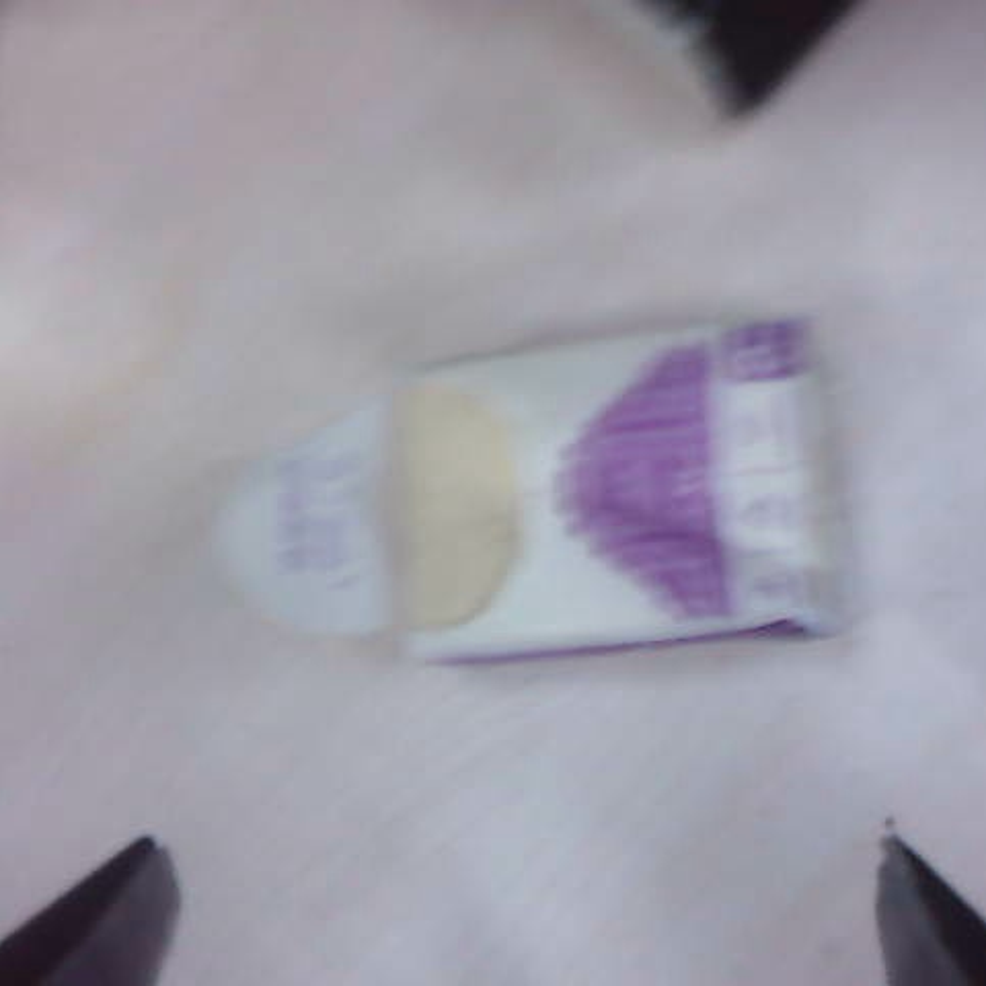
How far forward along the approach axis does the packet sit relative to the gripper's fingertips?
68 mm.

